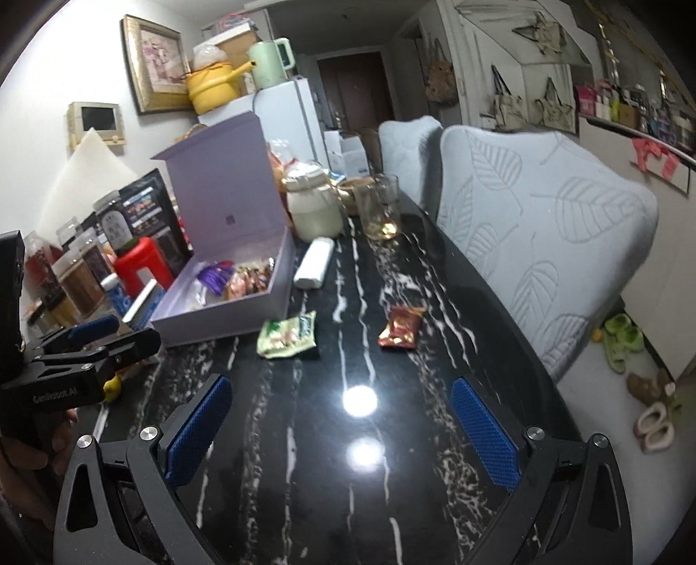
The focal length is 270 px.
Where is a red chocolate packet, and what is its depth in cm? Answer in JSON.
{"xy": [399, 332], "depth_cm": 29.2}
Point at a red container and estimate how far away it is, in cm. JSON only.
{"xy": [143, 256], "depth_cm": 37.6}
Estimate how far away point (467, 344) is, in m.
0.268
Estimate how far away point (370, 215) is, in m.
0.465
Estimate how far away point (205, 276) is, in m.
0.423
